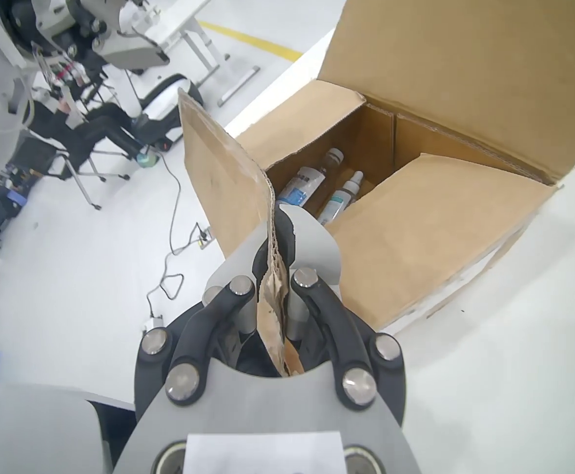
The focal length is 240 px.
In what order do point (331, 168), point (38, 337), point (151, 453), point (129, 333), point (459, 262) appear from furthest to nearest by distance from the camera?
point (38, 337), point (129, 333), point (331, 168), point (459, 262), point (151, 453)

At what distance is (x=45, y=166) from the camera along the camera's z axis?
1.572 meters

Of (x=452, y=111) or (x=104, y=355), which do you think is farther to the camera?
(x=104, y=355)

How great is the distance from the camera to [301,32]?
1.804 meters

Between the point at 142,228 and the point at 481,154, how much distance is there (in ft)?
6.507

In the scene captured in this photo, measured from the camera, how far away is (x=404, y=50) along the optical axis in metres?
0.205

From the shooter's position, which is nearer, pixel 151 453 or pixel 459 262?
pixel 151 453

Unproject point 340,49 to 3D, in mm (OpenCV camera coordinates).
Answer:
(64, -227, 265)

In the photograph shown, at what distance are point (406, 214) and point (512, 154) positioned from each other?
86mm

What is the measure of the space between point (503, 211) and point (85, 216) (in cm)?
296.3

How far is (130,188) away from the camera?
6.574 feet

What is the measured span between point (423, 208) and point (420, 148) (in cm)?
8.0

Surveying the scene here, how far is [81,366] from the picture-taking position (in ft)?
4.692

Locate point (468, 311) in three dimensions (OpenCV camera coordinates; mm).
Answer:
(216, 91, 281)

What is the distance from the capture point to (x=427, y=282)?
16.6 cm

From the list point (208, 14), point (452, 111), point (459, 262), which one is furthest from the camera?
point (208, 14)

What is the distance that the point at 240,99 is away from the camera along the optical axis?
1.807 m

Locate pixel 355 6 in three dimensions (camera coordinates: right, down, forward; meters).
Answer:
(0.074, -0.251, 0.231)

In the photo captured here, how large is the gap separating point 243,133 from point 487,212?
1.002ft

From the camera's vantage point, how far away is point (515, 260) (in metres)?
0.276

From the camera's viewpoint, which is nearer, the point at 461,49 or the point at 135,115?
the point at 461,49

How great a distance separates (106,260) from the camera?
1737 millimetres

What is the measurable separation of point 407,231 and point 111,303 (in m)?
1.936
